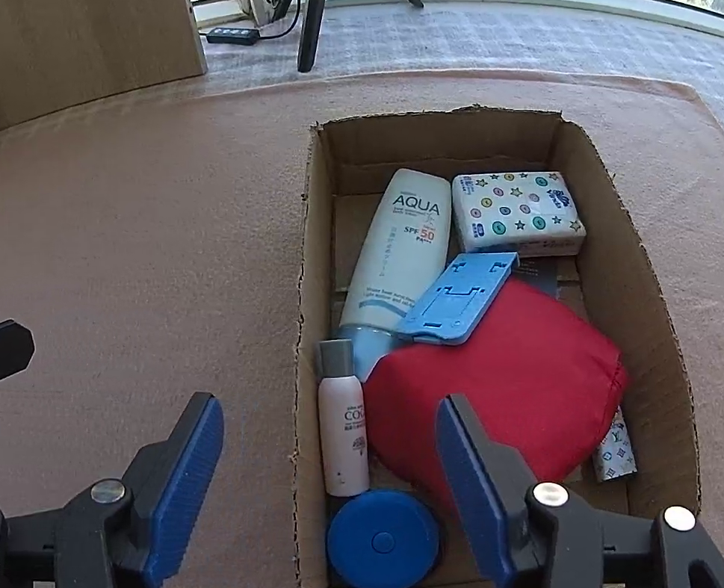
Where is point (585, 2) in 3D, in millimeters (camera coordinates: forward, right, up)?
(469, 304, 379)

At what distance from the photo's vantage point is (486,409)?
0.175m

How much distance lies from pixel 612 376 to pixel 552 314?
0.043 meters

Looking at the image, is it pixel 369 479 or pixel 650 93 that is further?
pixel 650 93

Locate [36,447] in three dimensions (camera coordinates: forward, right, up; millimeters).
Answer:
(229, -205, -100)

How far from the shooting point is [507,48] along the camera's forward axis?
0.419 metres

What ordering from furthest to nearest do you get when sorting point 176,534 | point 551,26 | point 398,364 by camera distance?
point 551,26
point 398,364
point 176,534

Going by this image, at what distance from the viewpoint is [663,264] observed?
10.64 inches

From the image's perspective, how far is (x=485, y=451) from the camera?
9.0 centimetres

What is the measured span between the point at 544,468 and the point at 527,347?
0.057 meters

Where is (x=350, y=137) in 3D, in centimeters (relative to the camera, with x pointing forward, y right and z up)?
(27.2, -0.6, 9.6)

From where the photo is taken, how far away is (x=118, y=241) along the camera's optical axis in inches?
12.23

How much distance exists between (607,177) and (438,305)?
125 mm

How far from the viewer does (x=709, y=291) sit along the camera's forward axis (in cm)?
25.7

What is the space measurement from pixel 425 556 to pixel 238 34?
52.1cm

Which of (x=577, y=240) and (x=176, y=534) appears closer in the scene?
(x=176, y=534)

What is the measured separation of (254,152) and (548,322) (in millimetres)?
256

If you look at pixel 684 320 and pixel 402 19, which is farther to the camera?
pixel 402 19

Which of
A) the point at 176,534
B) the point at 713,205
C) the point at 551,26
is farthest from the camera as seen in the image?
the point at 551,26

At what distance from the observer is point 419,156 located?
0.287 m

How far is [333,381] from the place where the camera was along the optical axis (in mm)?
200

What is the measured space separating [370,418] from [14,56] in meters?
0.547

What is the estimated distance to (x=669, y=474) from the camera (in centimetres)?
16.5
